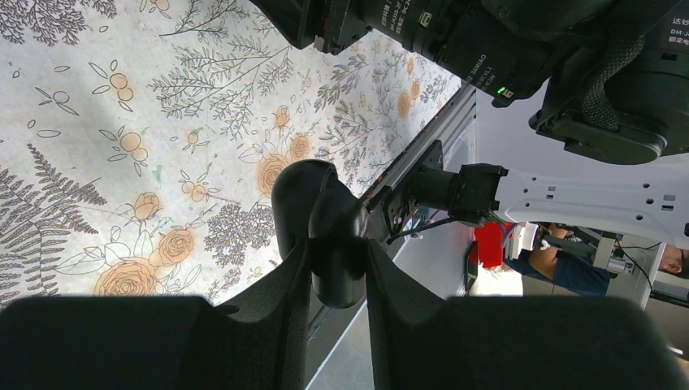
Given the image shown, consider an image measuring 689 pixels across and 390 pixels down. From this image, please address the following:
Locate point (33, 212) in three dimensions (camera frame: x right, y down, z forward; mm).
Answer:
(-171, 8, 189)

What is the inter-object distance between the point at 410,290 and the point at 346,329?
43.0 cm

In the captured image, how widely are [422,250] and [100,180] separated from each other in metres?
0.559

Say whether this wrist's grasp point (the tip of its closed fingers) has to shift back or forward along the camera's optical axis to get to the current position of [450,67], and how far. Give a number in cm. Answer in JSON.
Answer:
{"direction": "forward", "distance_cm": 5.2}

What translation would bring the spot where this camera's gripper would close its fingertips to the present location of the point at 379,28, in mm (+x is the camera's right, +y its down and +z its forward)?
(22, -121, 59)

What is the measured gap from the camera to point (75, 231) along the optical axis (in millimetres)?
206

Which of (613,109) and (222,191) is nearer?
(613,109)

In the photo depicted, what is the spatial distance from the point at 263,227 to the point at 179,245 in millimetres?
82

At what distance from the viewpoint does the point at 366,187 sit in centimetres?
46.4

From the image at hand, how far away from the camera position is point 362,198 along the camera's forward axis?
0.467m

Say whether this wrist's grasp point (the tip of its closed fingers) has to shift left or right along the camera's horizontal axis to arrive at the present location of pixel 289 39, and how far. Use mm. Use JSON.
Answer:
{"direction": "left", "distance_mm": 35}

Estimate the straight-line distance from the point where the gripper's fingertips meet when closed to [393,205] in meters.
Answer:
0.370

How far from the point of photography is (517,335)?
3.2cm

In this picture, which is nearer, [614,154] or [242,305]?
[242,305]

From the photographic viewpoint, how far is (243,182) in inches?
11.80

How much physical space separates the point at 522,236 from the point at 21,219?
1.475 m

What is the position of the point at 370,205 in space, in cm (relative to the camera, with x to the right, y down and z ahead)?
(3.3, 0.9, 48.2)

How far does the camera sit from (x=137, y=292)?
0.243m

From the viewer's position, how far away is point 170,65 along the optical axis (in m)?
0.232

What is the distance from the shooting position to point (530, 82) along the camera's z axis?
0.182m

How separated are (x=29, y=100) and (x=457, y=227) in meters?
0.778

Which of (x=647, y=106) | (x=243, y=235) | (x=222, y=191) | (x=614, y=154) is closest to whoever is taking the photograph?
(x=647, y=106)

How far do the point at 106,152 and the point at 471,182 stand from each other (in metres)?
0.432

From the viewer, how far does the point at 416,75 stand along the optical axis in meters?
0.520

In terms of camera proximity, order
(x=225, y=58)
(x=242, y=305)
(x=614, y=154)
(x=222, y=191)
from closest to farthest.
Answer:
(x=242, y=305) < (x=614, y=154) < (x=225, y=58) < (x=222, y=191)

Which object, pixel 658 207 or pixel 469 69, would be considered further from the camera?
pixel 658 207

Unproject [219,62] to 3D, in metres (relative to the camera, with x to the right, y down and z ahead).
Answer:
(-0.095, -0.102, 0.261)
